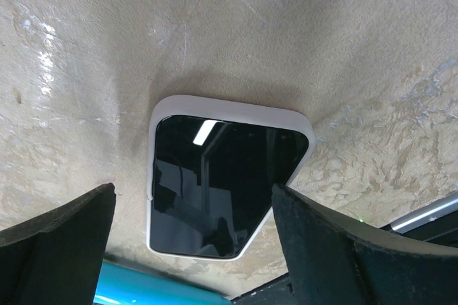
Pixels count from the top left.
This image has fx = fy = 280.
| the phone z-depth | 13cm |
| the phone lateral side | right |
